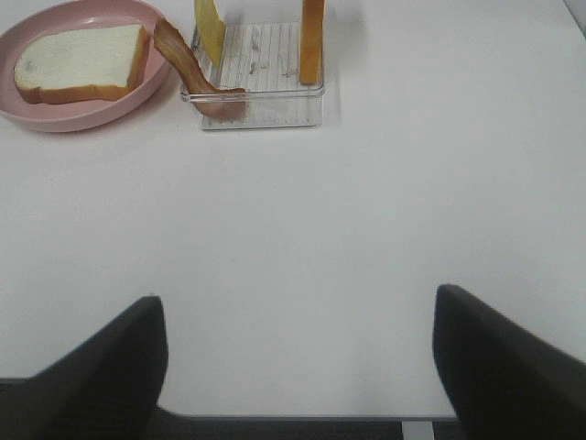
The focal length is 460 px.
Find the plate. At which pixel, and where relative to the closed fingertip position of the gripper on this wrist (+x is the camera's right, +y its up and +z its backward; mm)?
[92, 105], offset (-205, 131, -350)

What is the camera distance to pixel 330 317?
13.10 inches

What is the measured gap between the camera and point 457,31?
50.5 centimetres

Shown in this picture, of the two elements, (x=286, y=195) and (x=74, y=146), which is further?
(x=74, y=146)

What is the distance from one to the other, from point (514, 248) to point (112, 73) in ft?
1.326

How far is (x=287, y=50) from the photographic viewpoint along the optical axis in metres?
0.510

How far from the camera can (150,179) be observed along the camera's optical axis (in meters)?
0.419

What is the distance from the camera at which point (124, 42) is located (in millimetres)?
494

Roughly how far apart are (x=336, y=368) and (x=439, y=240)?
12.9 centimetres

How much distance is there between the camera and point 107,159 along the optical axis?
0.436 metres

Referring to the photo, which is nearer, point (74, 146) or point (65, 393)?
point (65, 393)

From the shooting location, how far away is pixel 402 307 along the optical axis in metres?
0.333

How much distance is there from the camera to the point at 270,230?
37.8 centimetres

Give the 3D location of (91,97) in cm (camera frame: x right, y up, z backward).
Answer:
(-20.6, 10.8, -47.0)

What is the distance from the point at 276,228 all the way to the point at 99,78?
0.807ft

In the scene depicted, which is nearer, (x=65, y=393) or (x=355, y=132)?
(x=65, y=393)

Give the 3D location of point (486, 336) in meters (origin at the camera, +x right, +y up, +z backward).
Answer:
(0.039, -0.027, -0.092)

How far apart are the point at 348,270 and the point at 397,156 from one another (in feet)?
0.405
